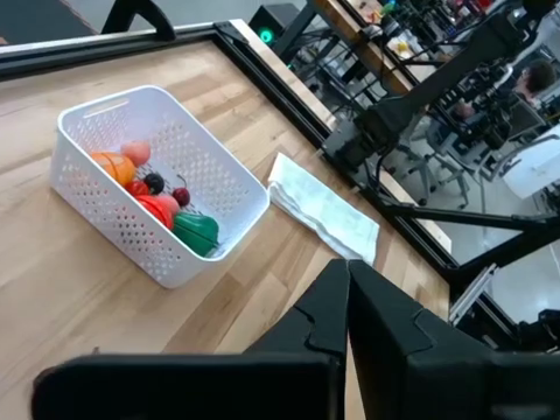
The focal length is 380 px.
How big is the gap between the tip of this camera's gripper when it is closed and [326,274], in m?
0.019

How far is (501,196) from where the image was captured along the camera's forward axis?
13.418 ft

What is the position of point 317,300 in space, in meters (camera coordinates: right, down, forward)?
(0.008, 0.018, 0.076)

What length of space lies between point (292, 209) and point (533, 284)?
396.0cm

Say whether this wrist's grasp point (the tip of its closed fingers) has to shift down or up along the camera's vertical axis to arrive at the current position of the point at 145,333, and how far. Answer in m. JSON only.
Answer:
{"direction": "down", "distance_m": 0.098}

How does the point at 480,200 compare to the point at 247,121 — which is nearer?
the point at 247,121

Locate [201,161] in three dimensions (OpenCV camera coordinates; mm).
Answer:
(-95, -59, 477)

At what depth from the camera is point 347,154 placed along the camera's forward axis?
0.767m

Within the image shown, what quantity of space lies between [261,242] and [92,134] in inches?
9.52

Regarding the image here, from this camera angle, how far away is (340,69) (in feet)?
8.123

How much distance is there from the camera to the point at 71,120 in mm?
369

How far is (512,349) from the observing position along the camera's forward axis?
2.668ft

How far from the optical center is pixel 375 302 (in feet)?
0.249

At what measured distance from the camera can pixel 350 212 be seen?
696 mm

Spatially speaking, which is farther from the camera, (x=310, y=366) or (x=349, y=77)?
(x=349, y=77)

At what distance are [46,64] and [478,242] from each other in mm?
3165

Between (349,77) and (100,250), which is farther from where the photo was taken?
(349,77)

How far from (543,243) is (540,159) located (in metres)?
4.168

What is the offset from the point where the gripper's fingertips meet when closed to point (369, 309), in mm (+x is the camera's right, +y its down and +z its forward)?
(-3, 1, -31)

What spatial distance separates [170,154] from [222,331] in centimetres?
22.5

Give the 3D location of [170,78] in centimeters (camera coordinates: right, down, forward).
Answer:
(-17.0, -20.7, 61.6)

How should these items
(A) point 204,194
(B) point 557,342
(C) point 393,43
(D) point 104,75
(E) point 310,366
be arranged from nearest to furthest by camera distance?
(E) point 310,366 < (A) point 204,194 < (D) point 104,75 < (B) point 557,342 < (C) point 393,43

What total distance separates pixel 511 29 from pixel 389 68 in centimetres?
116.0

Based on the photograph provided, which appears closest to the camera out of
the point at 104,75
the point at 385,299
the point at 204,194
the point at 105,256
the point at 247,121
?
the point at 385,299

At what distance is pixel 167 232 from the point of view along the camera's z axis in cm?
34.8

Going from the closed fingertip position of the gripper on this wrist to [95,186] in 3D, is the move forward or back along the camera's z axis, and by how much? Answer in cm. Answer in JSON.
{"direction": "forward", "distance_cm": 25.0}

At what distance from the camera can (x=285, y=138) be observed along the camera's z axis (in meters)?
0.729
